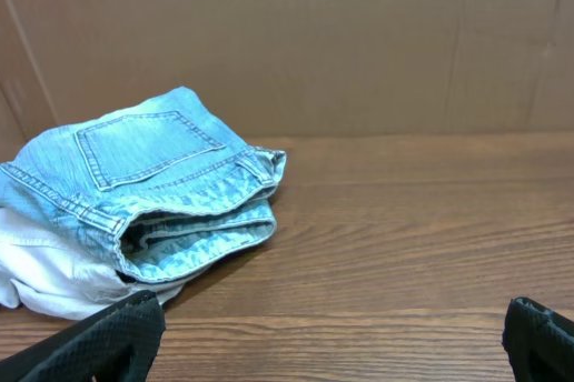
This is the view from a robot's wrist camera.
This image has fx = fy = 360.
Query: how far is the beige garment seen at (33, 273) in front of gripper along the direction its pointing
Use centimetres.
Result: Still 16.3 centimetres.
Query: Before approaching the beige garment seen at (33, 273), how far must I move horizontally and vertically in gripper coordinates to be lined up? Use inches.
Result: You'd move 9.9 inches to the left and 5.0 inches down.
